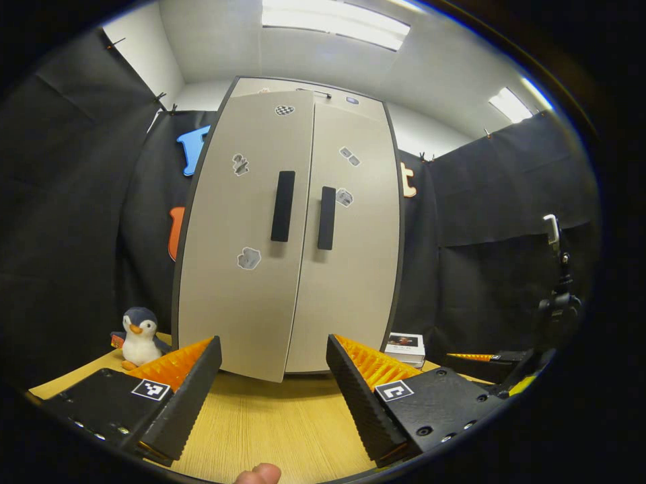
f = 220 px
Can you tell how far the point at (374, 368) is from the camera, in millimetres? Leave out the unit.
98
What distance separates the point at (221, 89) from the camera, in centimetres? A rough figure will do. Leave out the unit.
121
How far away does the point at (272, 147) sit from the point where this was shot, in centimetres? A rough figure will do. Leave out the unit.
39
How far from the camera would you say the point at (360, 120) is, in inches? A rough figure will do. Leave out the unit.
19
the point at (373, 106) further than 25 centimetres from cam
Yep.
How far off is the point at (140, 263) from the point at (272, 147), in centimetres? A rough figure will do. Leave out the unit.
82
